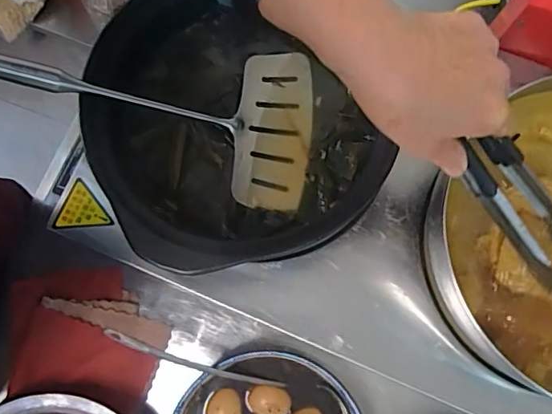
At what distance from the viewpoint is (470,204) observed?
0.481 meters

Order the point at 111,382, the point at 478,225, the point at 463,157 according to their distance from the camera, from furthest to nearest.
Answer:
the point at 111,382
the point at 478,225
the point at 463,157

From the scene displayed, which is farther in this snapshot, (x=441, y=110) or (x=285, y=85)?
(x=285, y=85)

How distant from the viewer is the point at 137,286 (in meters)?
0.640

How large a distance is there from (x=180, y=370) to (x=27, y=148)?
3.653ft

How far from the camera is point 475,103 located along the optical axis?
30.2cm

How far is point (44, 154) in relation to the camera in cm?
147.0

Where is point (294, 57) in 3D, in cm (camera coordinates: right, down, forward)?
(1.9, -15.9, 53.0)

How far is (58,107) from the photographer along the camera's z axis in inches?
57.96

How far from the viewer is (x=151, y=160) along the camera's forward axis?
519 millimetres

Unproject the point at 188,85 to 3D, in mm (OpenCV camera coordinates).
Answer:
(-91, -127, 518)

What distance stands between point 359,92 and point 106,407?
488 mm

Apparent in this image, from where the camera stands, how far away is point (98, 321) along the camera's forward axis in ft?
2.029

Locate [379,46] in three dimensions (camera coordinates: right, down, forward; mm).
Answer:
(60, -93, 289)

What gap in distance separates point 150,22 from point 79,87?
4.08 inches

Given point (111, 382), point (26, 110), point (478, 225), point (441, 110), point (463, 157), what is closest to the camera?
point (441, 110)

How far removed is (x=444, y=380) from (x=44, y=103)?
1.335 metres

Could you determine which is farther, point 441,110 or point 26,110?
point 26,110

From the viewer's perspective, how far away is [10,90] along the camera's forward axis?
1.476 meters

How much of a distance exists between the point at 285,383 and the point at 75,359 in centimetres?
25.1

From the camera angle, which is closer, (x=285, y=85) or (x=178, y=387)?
(x=285, y=85)

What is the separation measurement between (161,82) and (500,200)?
34.0 cm

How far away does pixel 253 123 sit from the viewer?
0.515 m
